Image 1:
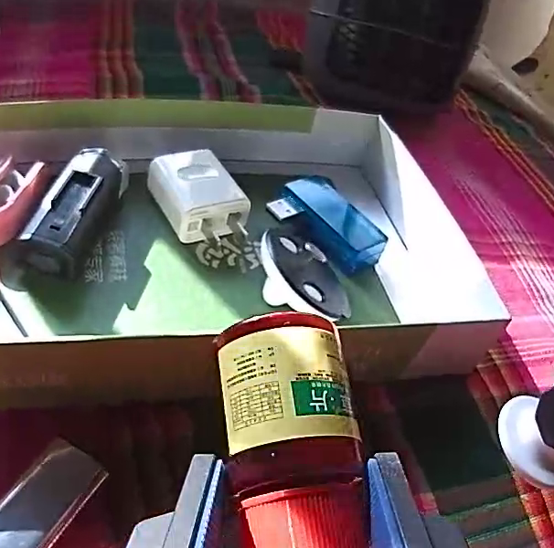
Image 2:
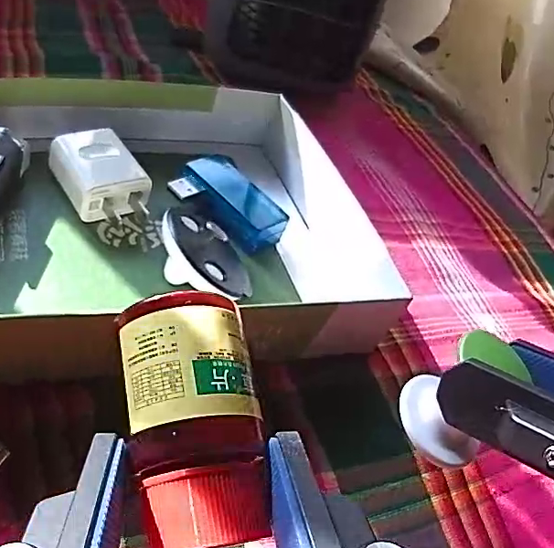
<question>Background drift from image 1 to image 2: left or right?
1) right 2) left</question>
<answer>2</answer>
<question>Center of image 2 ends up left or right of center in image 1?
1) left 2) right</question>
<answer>2</answer>
